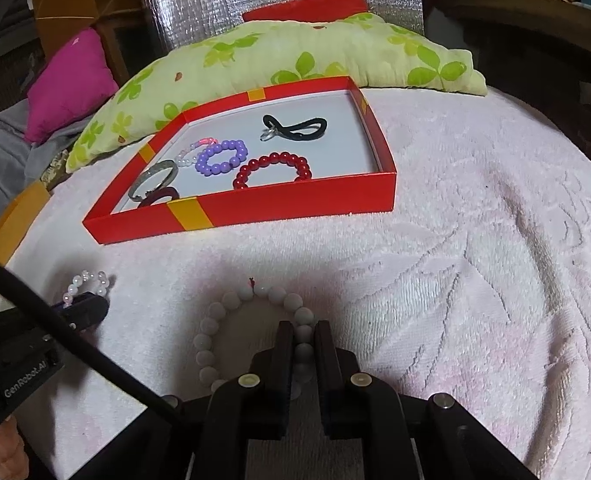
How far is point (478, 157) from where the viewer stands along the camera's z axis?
0.683ft

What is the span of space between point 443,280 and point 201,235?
16.2 centimetres

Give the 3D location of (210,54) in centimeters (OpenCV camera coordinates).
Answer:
(-15.5, -34.1, 38.3)

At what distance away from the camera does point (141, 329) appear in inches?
5.57

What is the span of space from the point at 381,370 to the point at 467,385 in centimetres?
4.3

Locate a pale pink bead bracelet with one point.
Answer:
(226, 300)

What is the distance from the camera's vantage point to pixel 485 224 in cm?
14.9

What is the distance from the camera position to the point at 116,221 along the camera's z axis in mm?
188

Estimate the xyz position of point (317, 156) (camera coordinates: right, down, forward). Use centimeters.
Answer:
(1.8, -7.3, 22.5)

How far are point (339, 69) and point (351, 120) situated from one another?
0.166 m

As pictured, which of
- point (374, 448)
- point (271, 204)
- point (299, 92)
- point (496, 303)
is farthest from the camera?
point (299, 92)

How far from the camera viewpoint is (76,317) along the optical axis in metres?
0.123

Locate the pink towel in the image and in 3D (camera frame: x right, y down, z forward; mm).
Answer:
(470, 257), at (103, 9, 133)

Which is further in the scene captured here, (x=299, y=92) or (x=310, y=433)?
(x=299, y=92)

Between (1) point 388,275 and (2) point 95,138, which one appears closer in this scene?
(1) point 388,275

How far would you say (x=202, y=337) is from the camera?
127 millimetres

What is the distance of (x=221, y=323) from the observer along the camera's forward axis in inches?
5.30

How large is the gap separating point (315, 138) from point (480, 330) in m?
0.217

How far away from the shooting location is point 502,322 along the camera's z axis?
0.336ft
